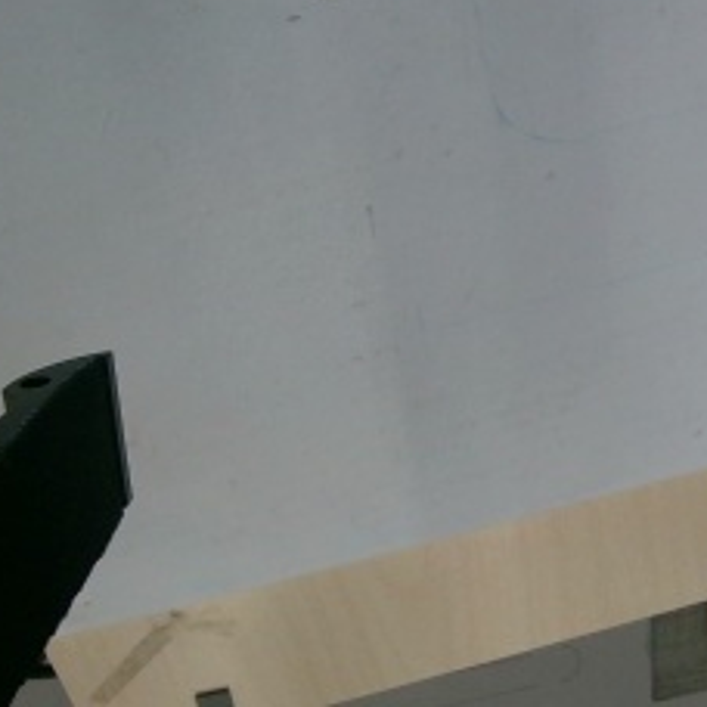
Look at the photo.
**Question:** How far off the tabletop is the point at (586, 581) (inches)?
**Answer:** 0.0 inches

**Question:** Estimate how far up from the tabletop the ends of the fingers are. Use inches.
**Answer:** 8.4 inches

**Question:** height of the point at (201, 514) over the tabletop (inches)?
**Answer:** 0.6 inches

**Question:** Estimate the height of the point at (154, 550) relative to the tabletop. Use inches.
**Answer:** 0.6 inches

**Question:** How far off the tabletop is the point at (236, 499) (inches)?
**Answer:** 0.6 inches

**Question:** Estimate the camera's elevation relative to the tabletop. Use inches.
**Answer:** 12.4 inches

